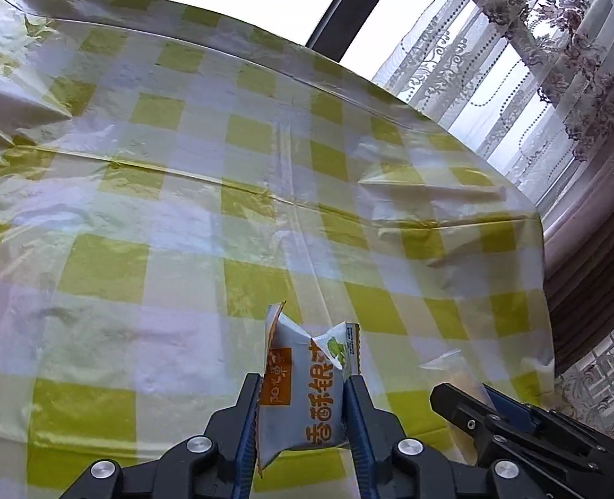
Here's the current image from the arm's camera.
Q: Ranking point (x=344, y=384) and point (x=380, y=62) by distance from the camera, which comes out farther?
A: Point (x=380, y=62)
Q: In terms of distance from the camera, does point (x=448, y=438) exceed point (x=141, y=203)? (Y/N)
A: N
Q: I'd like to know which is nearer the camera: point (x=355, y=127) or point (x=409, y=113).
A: Point (x=355, y=127)
